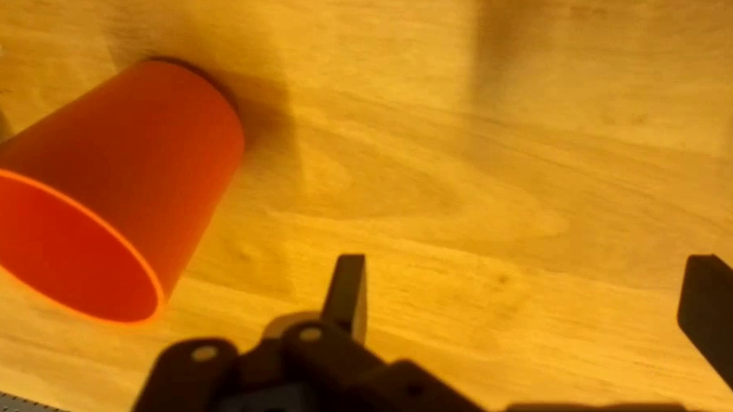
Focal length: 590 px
[request] How far is the cup at column 135, row 161 away from the spot at pixel column 521, row 344? Reply in plain English.
[reply] The spot at pixel column 521, row 344 lies at a distance from the cup at column 135, row 161 of about 21.0 cm.
[request] Depth of the cup at column 135, row 161 from the viewer? Reply in plain English.
[reply] The estimated depth of the cup at column 135, row 161 from the camera is 21.1 cm.
[request] Estimate the camera's range to the spot at pixel column 270, row 234. Reply in plain English.
[reply] The camera is separated from the spot at pixel column 270, row 234 by 31.3 cm.
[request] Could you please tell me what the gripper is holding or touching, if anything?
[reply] Nothing that can be seen.
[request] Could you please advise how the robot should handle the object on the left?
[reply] Grip the cup gently around its sides so that it isn't squashed and doesn't roll away.
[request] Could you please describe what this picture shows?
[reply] An orange cup lies on its side on a light wooden surface, with the dark fingers of a gripper visible along the lower part of the view.
